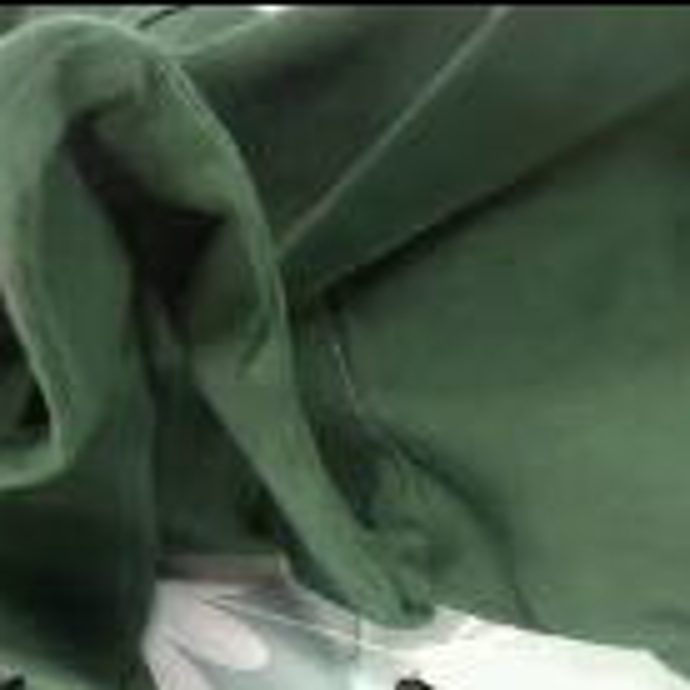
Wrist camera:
how far away is point (667,62) from the camera in this shot
Report lengths in cm. Leave out the unit. 20.8
What distance separates point (387,232) from the camera? Report lengths in cm. Leave out the unit. 23.5
Tell me if point (637,612) is beyond 13 cm from the camera. Yes.
Could you tell me how far apart point (532,247) and point (667,62) really are? Report lengths in cm. Leave out the unit. 3.8
Compute the depth of point (532,247) in camera coordinates. Report lengths in cm. Leave out the unit. 22.6
